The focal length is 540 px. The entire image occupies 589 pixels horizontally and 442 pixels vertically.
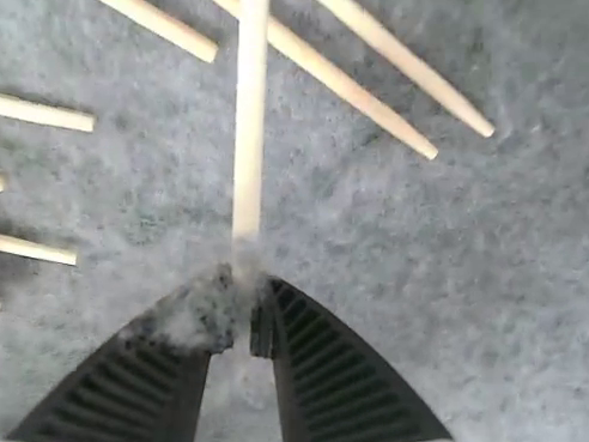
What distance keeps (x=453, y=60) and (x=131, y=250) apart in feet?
0.417

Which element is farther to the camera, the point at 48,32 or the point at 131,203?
the point at 131,203

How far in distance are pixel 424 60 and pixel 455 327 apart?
106 millimetres

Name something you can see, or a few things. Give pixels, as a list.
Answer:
- held chopstick (250,91)

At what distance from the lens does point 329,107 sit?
166mm

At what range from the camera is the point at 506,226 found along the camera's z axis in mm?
185

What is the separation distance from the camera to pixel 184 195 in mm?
185

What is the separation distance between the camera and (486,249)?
191 mm

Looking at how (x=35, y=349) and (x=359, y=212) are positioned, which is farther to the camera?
(x=35, y=349)

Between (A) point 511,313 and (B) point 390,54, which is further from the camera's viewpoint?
(A) point 511,313

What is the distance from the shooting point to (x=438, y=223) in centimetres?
18.5

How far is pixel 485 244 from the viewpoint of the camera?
0.190 metres

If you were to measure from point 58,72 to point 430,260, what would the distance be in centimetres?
13.8

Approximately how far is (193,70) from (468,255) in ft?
0.370

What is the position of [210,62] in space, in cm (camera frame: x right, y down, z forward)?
(-2.5, -4.7, 16.0)

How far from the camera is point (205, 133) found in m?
0.172

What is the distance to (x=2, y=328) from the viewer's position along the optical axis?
0.221m

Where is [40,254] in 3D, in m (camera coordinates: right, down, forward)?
(-0.090, 0.012, 0.191)
